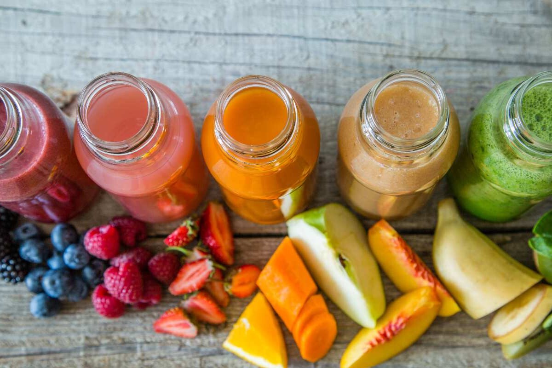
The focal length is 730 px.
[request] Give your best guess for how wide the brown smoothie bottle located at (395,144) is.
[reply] Around 62 mm
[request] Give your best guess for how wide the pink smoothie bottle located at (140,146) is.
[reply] Around 63 mm
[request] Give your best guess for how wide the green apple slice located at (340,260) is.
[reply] Around 37 mm
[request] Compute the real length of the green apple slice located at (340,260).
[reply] Around 77 mm
